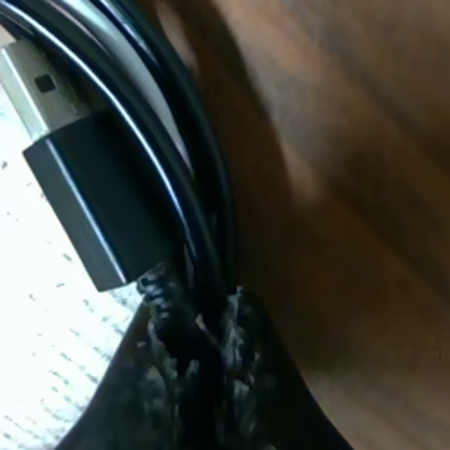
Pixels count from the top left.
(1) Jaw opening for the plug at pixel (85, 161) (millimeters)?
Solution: About 14 millimeters
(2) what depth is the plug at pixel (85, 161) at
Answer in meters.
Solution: About 0.086 meters
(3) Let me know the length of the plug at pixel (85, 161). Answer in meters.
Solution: About 0.040 meters
